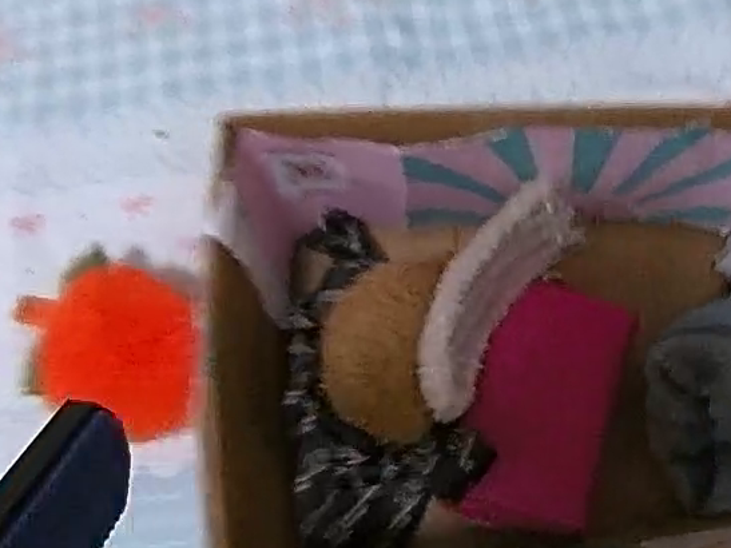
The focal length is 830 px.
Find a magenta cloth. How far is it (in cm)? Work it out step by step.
Position in the image: (551, 411)
Opposite edges: (509, 530), (575, 289)
Apparent size = √((575 - 509)² + (530 - 289)²) = 250 px
Actual size ≈ 10.2 cm
Depth = focal length · actual size / apparent size = 830 · 10.2 / 250 = 33.9 cm
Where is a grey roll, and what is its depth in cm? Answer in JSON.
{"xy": [724, 417], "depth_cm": 30.4}
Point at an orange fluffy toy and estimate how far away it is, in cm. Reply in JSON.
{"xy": [110, 350], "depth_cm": 31.7}
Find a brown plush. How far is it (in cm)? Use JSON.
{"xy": [377, 344], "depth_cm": 31.2}
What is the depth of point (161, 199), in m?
0.384
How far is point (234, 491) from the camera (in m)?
0.252
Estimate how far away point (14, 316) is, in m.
0.353
